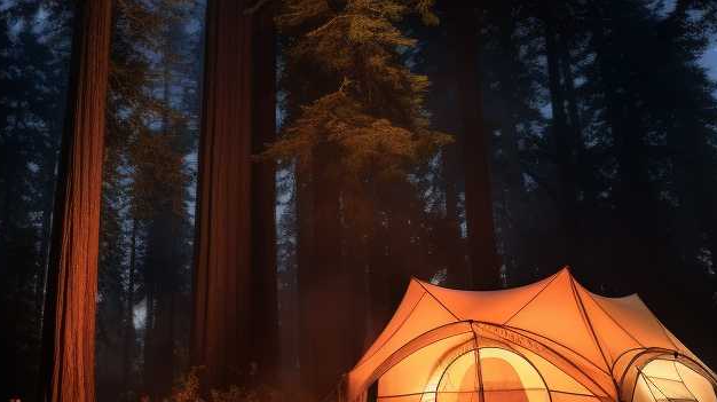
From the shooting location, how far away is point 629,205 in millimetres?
22845

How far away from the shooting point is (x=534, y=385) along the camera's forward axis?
28.4 feet

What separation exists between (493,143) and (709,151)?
8.87 m

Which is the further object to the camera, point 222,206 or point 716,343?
point 716,343

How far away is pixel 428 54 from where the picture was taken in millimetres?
24539

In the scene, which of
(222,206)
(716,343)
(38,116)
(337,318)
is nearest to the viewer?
(222,206)

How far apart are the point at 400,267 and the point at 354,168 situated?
7945mm

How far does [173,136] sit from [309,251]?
407cm

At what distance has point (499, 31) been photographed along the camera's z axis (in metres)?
22.3

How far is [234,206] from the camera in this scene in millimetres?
11568

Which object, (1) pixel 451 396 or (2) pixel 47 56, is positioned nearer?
(1) pixel 451 396

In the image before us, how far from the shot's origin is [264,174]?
12.8 m

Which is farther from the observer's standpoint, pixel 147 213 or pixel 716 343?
pixel 716 343

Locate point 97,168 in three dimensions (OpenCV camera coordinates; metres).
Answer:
(-4.12, -0.53, 8.78)

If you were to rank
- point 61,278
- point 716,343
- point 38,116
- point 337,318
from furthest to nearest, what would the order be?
1. point 38,116
2. point 716,343
3. point 337,318
4. point 61,278

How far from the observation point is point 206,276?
35.9 ft

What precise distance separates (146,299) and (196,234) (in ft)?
81.0

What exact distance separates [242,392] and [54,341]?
12.1ft

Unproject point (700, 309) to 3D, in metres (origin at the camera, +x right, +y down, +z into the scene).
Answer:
(9.92, 3.48, 22.44)

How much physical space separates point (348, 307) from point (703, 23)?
12164mm

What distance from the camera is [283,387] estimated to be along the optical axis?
10930mm

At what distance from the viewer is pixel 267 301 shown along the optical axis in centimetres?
1178

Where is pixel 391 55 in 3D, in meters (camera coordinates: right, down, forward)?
(0.47, -3.10, 13.75)
